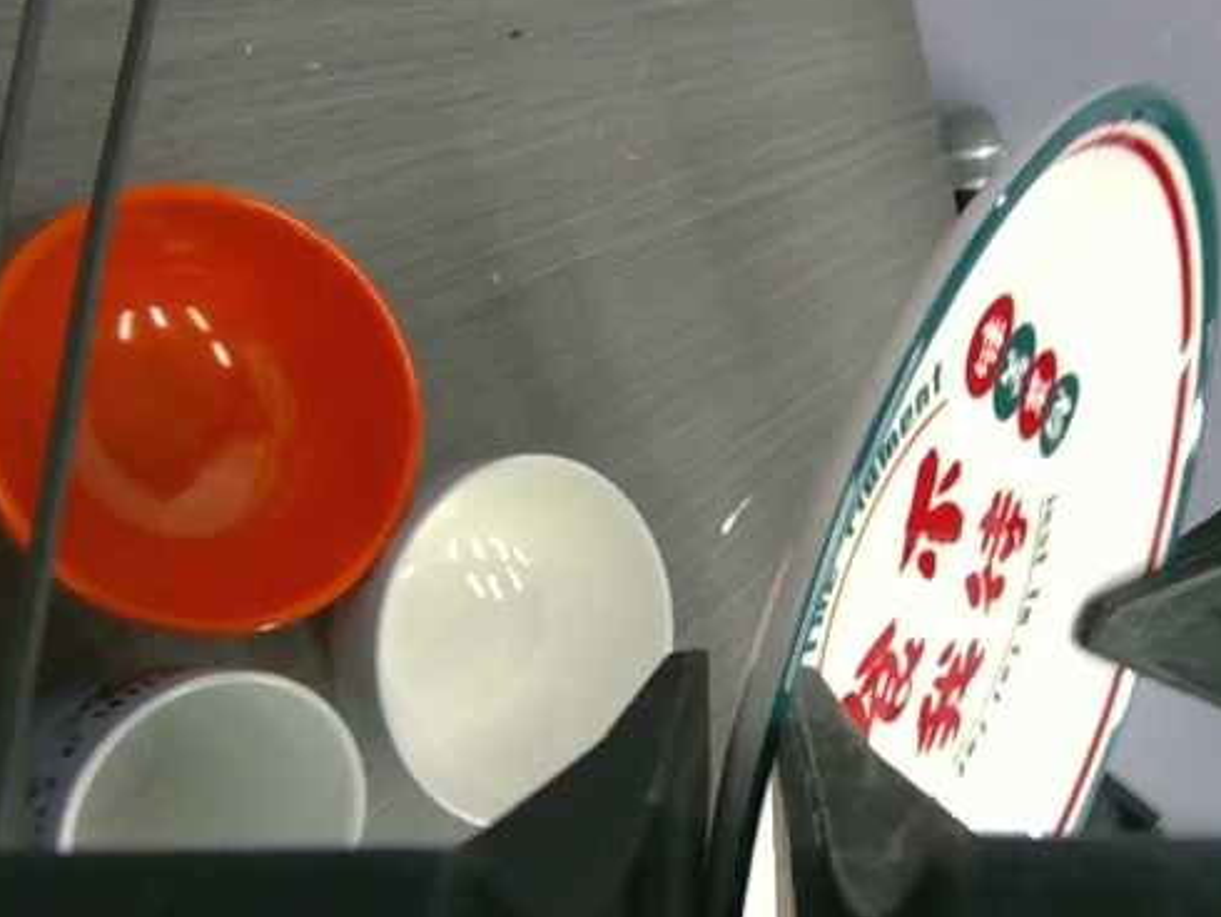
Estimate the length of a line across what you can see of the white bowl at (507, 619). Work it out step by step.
Physical size ≈ 11.3 cm
Edges: (399, 762), (612, 485)
Size in the image = √((612 - 399)² + (762 - 485)²) = 349 px
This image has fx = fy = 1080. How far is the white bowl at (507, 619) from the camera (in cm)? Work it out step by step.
Depth = focal length · physical size / size in the image = 1080 · 11.3 / 349 = 35.0 cm
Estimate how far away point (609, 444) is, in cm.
44.9
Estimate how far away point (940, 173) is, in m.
0.670
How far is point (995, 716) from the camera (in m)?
0.244
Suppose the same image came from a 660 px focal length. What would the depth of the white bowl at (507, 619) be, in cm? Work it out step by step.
Depth = focal length · physical size / size in the image = 660 · 11.3 / 349 = 21.4 cm
